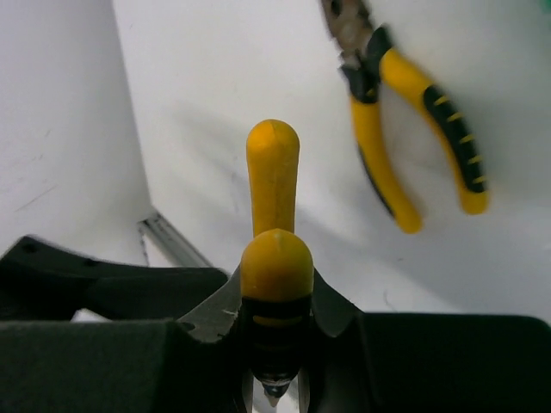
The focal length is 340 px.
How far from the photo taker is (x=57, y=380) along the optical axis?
3.1 cm

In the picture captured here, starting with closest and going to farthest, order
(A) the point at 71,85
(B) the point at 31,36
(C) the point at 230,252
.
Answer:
(C) the point at 230,252, (B) the point at 31,36, (A) the point at 71,85

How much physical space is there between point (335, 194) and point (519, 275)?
4.37 inches

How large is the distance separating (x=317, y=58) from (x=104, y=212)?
0.578 m

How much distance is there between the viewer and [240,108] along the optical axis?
0.910 feet

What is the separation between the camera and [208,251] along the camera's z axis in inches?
17.20

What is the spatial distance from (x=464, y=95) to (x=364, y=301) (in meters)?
0.149

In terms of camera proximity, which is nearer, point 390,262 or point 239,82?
point 390,262

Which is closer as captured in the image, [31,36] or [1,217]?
[31,36]

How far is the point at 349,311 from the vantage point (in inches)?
3.30

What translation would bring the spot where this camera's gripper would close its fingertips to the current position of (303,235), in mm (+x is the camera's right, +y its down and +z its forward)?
(21, -2, 120)

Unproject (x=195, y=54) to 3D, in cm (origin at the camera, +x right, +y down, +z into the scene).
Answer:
(-7.6, -13.9, 30.4)

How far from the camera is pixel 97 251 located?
665mm

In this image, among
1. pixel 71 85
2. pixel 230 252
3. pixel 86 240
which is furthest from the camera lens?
pixel 86 240

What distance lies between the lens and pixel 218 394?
0.058 meters

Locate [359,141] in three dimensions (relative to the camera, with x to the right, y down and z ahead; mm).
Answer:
(42, -36, 180)

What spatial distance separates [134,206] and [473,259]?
641 millimetres

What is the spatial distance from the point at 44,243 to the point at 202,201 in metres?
0.211

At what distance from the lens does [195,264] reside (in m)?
0.500

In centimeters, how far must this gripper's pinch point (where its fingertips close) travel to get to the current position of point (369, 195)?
8.4

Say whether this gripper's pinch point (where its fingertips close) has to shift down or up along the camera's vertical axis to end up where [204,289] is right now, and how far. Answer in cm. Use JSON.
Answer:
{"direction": "down", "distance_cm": 2.2}

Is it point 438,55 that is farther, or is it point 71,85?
point 71,85

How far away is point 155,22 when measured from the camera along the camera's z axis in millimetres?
345

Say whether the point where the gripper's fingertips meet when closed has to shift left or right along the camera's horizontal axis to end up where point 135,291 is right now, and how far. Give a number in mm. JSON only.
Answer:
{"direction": "left", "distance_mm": 80}

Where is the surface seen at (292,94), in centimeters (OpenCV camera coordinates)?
(0.8, -7.7, 22.6)

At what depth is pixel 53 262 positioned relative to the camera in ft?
0.614

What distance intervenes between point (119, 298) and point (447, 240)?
7.20 inches
